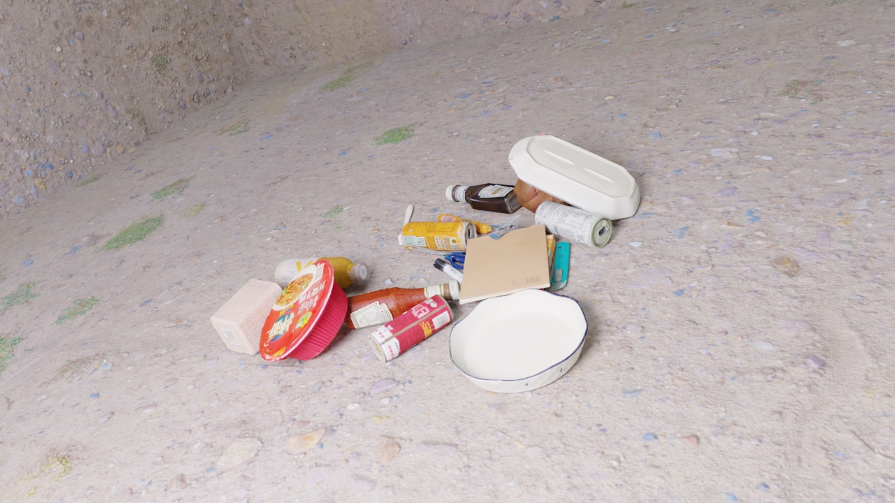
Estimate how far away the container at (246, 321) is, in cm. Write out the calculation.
Edges: (259, 279), (231, 350)
Actual size ≈ 13.8 cm
Size in the image = √((259 - 231)² + (350 - 279)²) = 76 px
Focal length ≈ 640 px
Distance from the camera = focal length · actual size / size in the image = 640 · 13.8 / 76 = 116.2 cm
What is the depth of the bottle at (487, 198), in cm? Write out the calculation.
Edges: (445, 195), (519, 202)
Actual size ≈ 16.2 cm
Size in the image = √((519 - 445)² + (202 - 195)²) = 74 px
Distance from the camera = focal length · actual size / size in the image = 640 · 16.2 / 74 = 140.1 cm
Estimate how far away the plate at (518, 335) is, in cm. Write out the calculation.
Edges: (448, 341), (585, 341)
Actual size ≈ 19.8 cm
Size in the image = 585 - 448 = 137 px
Distance from the camera = focal length · actual size / size in the image = 640 · 19.8 / 137 = 92.5 cm
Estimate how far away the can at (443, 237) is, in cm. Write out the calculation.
Edges: (399, 235), (476, 235)
Actual size ≈ 15.3 cm
Size in the image = 476 - 399 = 77 px
Distance from the camera = focal length · actual size / size in the image = 640 · 15.3 / 77 = 127.2 cm
